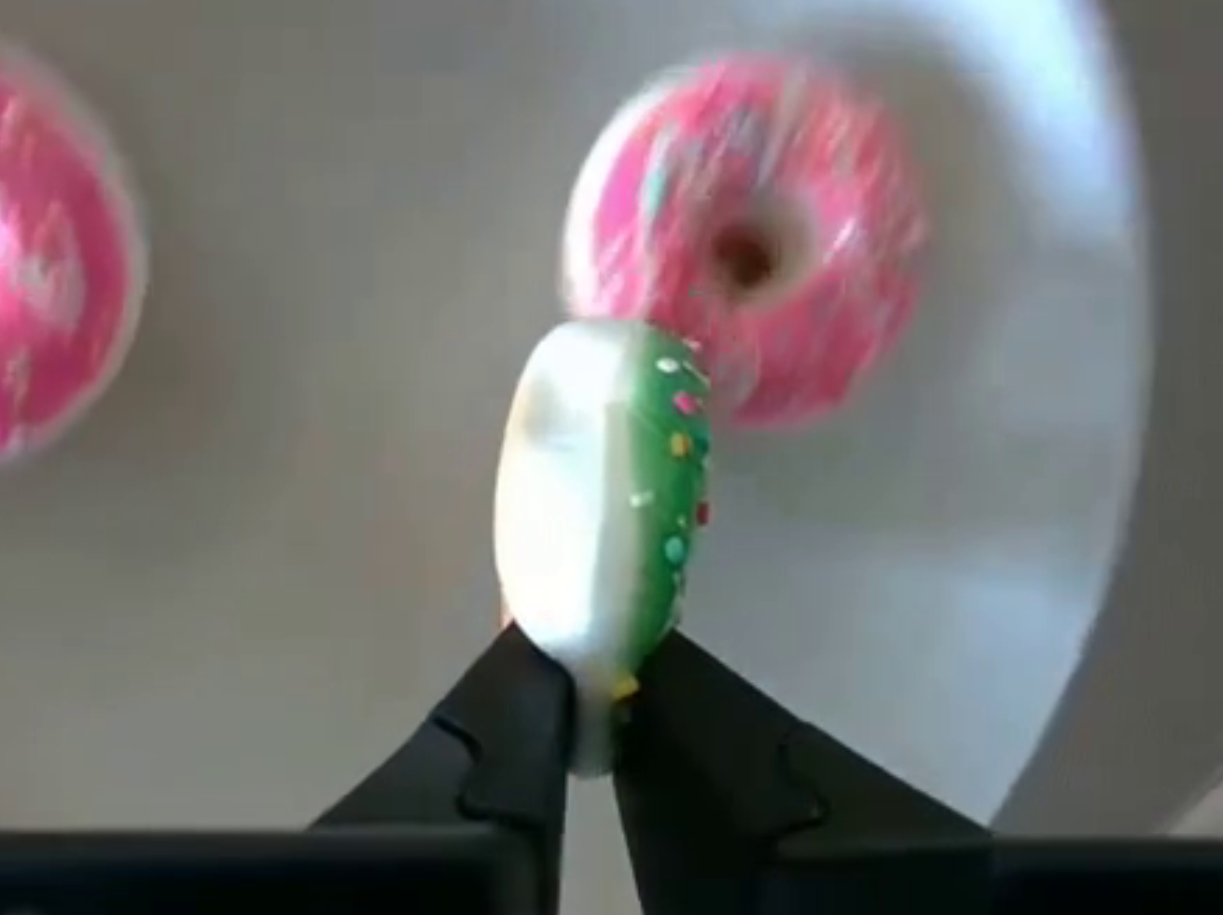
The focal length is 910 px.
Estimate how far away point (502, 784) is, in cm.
6.4
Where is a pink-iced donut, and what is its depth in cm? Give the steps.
Position in the image: (743, 216)
Opposite edges: (610, 126), (899, 328)
Span in the image = sqrt((899 - 610)^2 + (328 - 126)^2) = 353 px
Real span ≈ 4.9 cm
Distance = focal length * real span / span in the image = 910 * 4.9 / 353 = 12.6 cm
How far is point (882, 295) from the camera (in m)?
0.124
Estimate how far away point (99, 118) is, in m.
0.117
